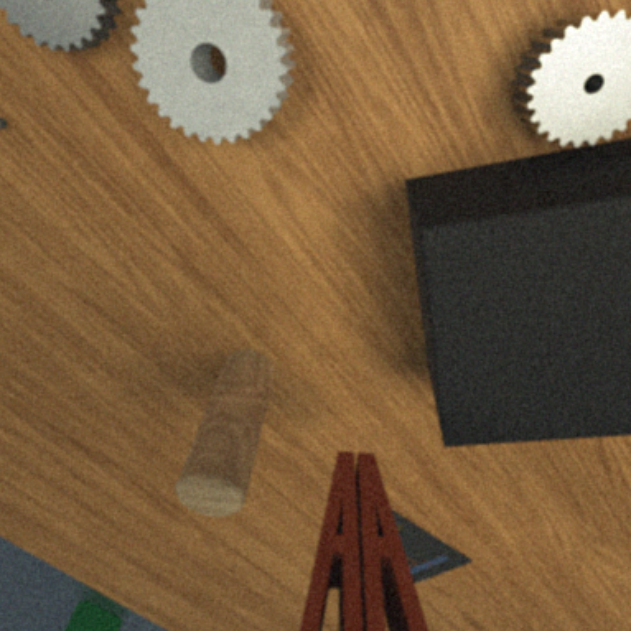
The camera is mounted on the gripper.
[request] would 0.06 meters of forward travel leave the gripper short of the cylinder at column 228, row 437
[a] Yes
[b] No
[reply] [b]
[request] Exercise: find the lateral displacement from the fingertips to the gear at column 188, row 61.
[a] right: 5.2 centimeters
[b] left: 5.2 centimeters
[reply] [b]
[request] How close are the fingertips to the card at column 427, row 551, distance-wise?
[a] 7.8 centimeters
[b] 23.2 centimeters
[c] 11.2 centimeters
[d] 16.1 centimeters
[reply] [b]
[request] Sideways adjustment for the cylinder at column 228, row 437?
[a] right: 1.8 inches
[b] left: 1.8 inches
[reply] [b]
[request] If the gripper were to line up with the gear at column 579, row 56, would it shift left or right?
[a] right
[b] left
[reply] [a]
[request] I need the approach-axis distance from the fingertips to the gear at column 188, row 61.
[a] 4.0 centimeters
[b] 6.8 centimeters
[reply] [b]
